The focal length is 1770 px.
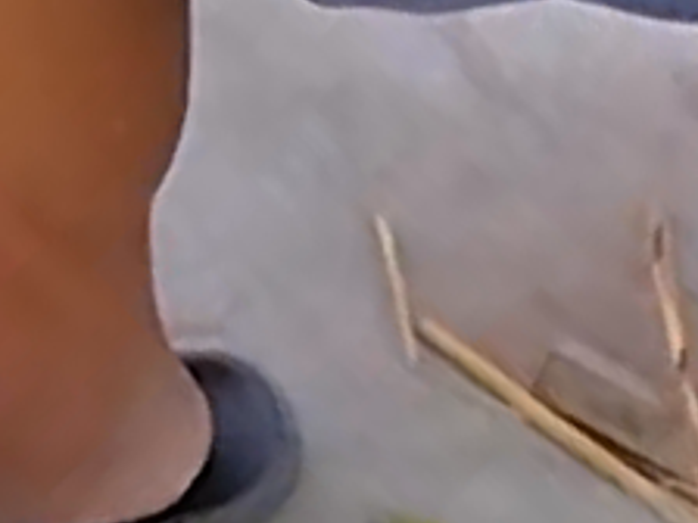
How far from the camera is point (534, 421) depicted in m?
0.748

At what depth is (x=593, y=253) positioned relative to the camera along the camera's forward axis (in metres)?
0.850

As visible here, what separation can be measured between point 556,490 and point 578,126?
8.77 inches

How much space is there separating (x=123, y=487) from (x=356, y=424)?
0.120 metres

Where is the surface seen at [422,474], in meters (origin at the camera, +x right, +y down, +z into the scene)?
(0.030, 0.087, 0.730)

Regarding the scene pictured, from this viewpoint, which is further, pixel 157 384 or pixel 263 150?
pixel 263 150

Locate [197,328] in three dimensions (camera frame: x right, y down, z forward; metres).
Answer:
(-0.064, 0.029, 0.753)

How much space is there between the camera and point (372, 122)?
846 mm

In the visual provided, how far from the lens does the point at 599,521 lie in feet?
2.392

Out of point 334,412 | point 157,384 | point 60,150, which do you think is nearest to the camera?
point 60,150

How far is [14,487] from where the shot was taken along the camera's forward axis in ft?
2.023

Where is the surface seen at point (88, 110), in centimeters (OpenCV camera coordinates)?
(-6.9, -4.0, 46.7)

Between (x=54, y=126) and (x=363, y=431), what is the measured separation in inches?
12.05

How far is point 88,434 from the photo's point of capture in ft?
2.028

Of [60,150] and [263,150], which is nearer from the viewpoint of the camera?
[60,150]

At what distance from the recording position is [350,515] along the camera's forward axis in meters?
0.711

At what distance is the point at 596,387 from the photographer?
0.739m

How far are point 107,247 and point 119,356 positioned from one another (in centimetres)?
8.1

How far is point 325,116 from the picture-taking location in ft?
2.719

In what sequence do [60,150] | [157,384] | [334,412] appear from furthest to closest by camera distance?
[334,412] > [157,384] > [60,150]

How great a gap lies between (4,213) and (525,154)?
43.8 cm

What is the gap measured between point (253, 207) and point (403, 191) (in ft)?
0.238
